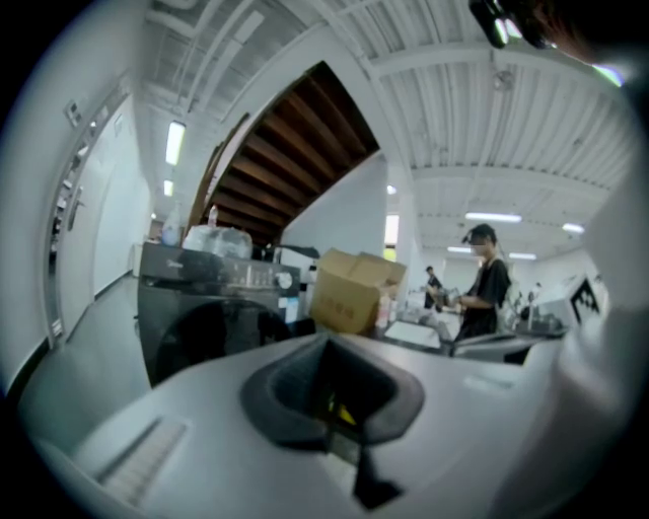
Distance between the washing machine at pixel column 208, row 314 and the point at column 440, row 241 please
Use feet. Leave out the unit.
21
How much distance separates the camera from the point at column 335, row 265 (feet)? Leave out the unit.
4
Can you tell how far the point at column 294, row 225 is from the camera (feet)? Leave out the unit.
8
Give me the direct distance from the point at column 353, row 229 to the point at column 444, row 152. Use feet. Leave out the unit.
6
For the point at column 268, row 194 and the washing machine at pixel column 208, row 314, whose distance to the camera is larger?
point at column 268, row 194
